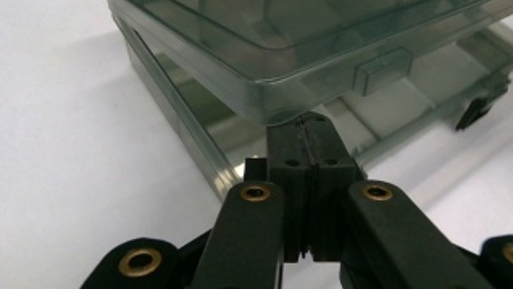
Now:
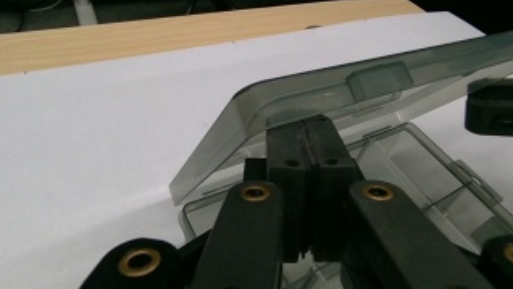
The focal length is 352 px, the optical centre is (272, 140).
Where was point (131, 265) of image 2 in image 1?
on the gripper
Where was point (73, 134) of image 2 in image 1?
out of view
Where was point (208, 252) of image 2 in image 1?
on the gripper
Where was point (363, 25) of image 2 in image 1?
out of view
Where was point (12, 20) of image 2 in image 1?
out of view
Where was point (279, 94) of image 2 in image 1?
moved
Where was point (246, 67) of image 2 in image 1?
out of view
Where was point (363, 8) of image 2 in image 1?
out of view
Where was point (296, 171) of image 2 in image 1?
on the gripper
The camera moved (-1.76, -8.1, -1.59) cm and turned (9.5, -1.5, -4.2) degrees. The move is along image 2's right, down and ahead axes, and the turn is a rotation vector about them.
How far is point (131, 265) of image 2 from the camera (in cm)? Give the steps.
In image 1: it moves with the camera, so can't triangulate
Estimated depth ≈ 6.2 cm
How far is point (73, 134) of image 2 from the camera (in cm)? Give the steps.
In image 1: out of view, so can't triangulate
Estimated depth ≈ 26.3 cm
